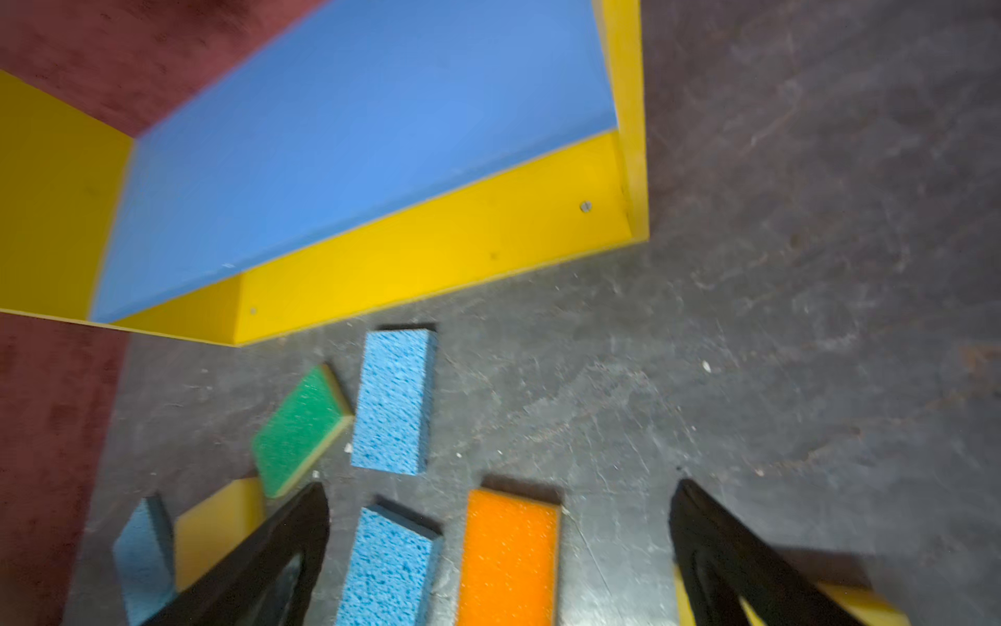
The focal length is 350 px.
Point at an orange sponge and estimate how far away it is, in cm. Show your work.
Position in the image: (512, 527)
Opposite edges: (463, 556), (557, 565)
Apparent span = √((557 − 463)² + (565 − 556)²) = 94 px
Physical span ≈ 6.9 cm
Distance from the camera = focal length × physical span ÷ apparent span = 350 × 6.9 ÷ 94 = 25.7 cm
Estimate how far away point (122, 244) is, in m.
0.346
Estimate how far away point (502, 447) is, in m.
0.288
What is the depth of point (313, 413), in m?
0.357
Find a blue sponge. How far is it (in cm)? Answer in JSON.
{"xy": [398, 368], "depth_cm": 33.3}
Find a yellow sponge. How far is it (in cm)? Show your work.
Position in the image: (220, 522)
Opposite edges: (175, 560), (261, 485)
Apparent span = √((261 − 175)² + (560 − 485)²) = 114 px
Physical span ≈ 11.6 cm
Distance from the camera = focal length × physical span ÷ apparent span = 350 × 11.6 ÷ 114 = 35.6 cm
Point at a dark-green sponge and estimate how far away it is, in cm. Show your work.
Position in the image: (310, 418)
Opposite edges: (259, 474), (339, 387)
Apparent span = √((339 − 259)² + (474 − 387)²) = 118 px
Physical span ≈ 12.1 cm
Distance from the camera = focal length × physical span ÷ apparent span = 350 × 12.1 ÷ 118 = 35.9 cm
